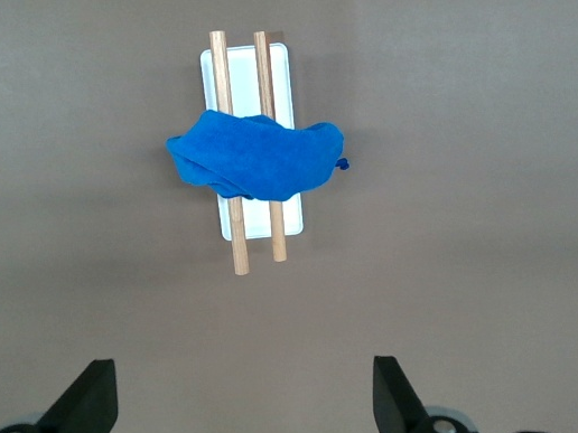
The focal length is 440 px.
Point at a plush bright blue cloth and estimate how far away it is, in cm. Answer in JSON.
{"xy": [250, 157], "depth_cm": 39.9}
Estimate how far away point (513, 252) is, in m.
0.584
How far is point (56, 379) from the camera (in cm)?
60.9
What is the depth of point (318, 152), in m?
0.435
